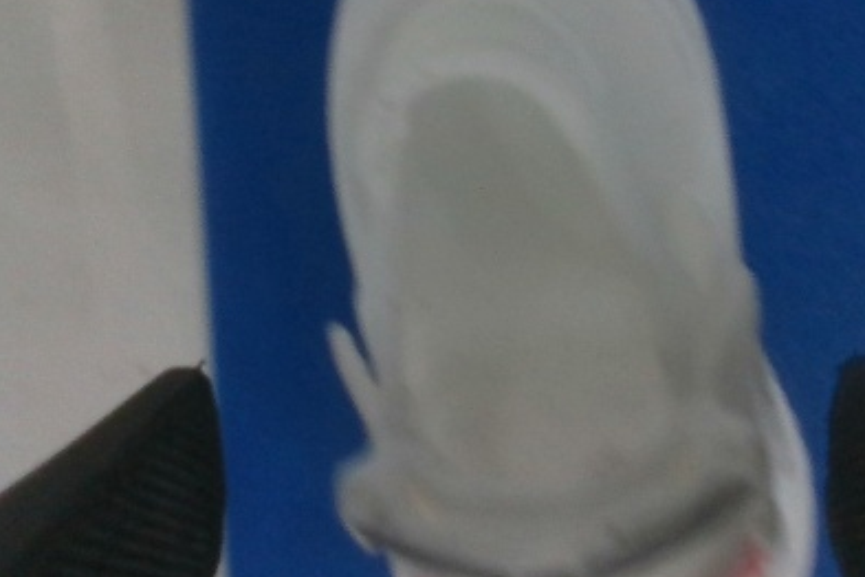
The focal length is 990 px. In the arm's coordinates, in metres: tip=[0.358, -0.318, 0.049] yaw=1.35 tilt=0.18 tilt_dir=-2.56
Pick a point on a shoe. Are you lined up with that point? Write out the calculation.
Shoe: at (535, 212)
Spot straight below the gripper: (548, 344)
Gap right in the image ≈ -0.001 m
Gap up in the image ≈ 0.020 m
Image right, in the arm's axes = (cos(yaw), sin(yaw)) = (cos(1.35), sin(1.35)) = (0.219, 0.976)
Image up, in the arm's axes = (-sin(yaw), cos(yaw)) = (-0.976, 0.219)
Move = gap right * image right + gap up * image up = -0.001 * (0.219, 0.976) + 0.020 * (-0.976, 0.219) = (-0.020, 0.003) m
Goal = tip + move = (0.358, -0.318) + (-0.020, 0.003) = (0.338, -0.315) m
Distance to move = sqrt((-0.020)^2 + 0.003^2) = 0.02022 m
Lined up (within 0.02 m)? 0.02022 >= 0.02, so no
